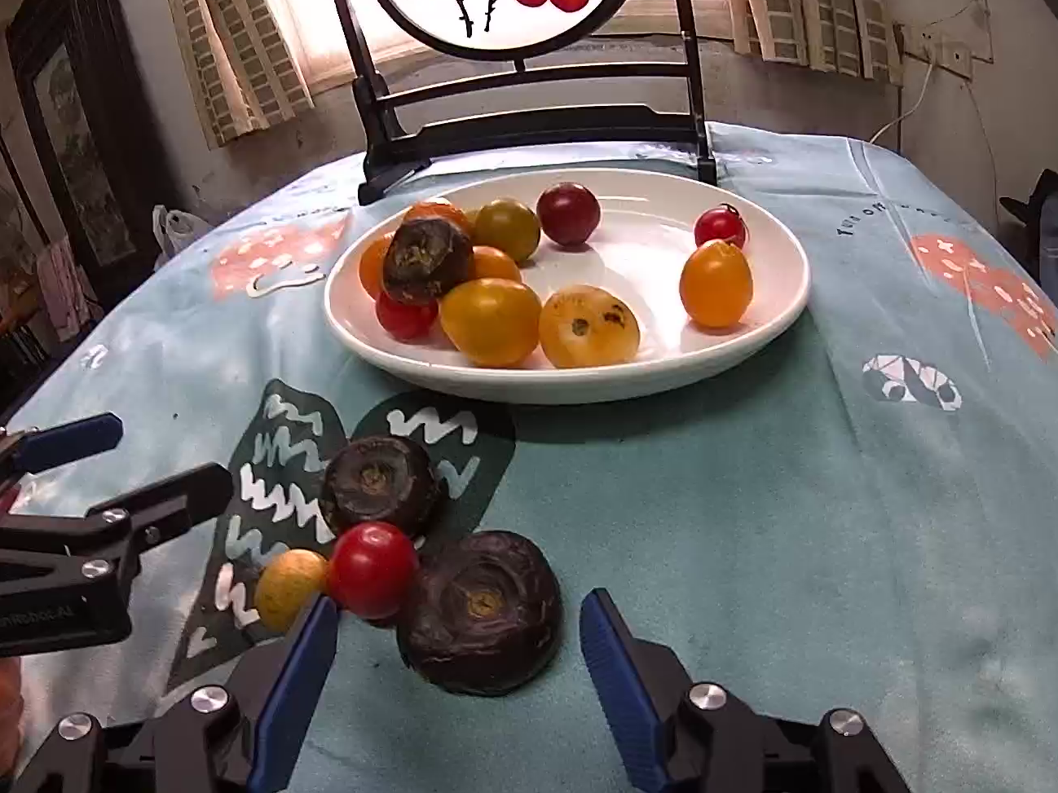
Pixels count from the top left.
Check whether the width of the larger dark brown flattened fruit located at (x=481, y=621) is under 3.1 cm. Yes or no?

no

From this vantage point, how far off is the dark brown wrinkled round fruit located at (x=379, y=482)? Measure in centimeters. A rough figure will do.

Approximately 17 cm.

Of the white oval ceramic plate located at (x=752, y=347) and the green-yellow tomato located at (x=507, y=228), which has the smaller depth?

The white oval ceramic plate is closer.

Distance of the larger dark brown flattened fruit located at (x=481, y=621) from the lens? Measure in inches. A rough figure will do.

5 in or so.

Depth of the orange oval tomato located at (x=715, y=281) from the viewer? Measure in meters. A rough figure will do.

The orange oval tomato located at (x=715, y=281) sits about 0.18 m away.

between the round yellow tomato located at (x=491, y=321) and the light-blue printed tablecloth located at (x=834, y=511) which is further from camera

The round yellow tomato is further away.

